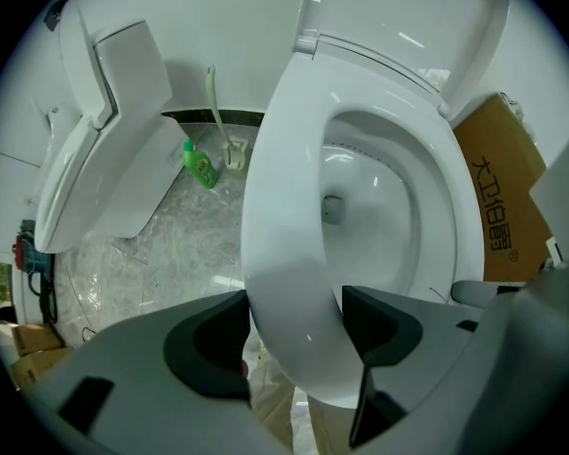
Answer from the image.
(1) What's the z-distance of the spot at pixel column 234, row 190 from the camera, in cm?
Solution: 58.0
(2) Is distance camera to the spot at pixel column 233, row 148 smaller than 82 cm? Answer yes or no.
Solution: yes
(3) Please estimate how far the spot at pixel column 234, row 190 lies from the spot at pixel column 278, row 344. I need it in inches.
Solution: 23.3
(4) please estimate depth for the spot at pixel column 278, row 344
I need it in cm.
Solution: 7.6
